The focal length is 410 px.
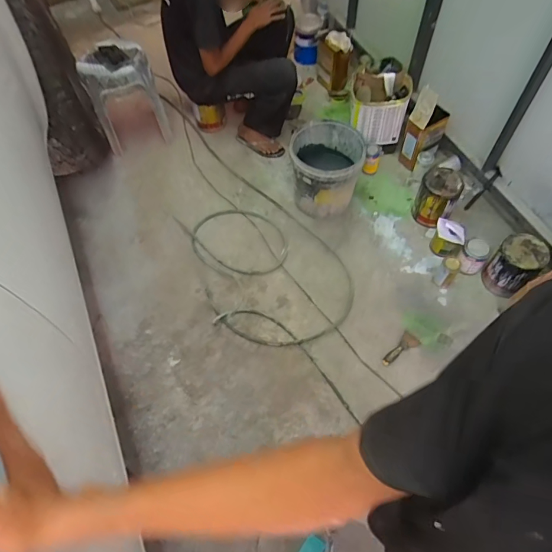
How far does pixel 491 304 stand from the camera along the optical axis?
1685mm

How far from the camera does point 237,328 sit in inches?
64.76

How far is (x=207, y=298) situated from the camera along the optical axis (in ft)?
5.54

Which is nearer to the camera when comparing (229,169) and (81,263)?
(81,263)

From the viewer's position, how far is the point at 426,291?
5.722 ft

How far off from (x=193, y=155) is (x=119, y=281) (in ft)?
2.59

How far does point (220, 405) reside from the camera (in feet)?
5.01

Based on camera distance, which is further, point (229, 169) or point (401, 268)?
point (229, 169)

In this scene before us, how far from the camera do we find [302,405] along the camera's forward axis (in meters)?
1.50

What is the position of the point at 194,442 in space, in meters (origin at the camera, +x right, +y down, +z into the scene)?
(-0.291, 0.593, 1.462)

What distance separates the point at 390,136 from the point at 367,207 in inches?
16.87

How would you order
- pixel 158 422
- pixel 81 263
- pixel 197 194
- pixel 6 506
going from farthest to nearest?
pixel 197 194, pixel 81 263, pixel 158 422, pixel 6 506

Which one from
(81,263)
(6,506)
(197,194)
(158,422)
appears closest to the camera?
(6,506)

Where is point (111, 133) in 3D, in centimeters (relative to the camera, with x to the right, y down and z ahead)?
(-82.1, -70.9, 205.3)

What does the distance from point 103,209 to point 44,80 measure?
0.61 meters

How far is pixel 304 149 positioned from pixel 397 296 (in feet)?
2.63

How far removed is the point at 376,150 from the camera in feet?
6.73

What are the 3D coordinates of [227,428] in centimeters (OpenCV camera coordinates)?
(-17.6, 55.1, 148.5)

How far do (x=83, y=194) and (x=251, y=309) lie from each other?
1.07m

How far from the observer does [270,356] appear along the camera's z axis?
1582mm

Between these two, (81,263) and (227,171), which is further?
(227,171)

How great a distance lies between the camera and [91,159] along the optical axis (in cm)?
204.4

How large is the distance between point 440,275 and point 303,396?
72.7 centimetres
